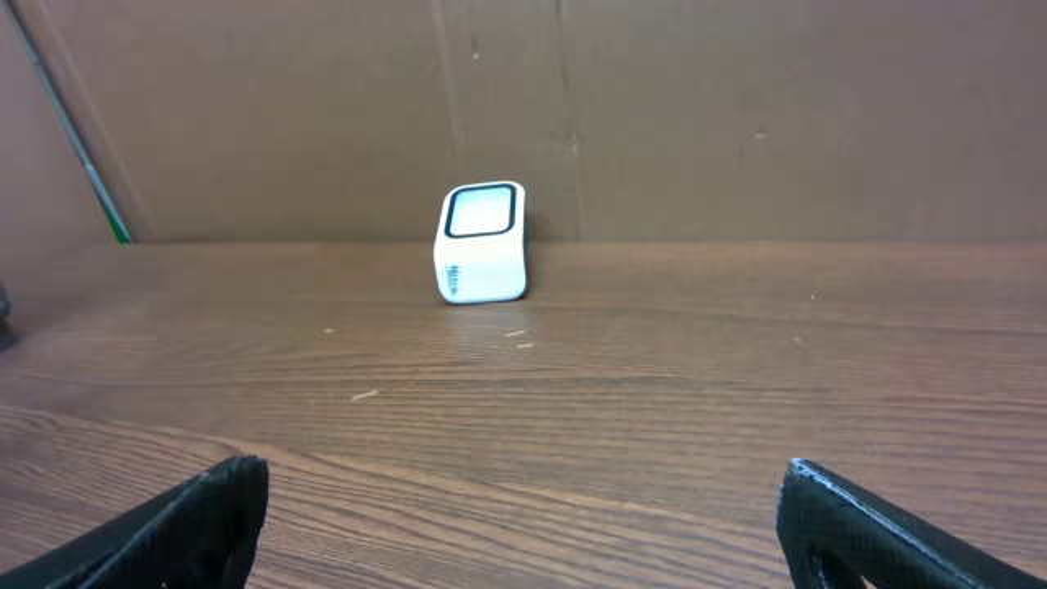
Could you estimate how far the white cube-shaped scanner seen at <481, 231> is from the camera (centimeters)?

53.1 centimeters

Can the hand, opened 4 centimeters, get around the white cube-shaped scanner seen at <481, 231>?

No

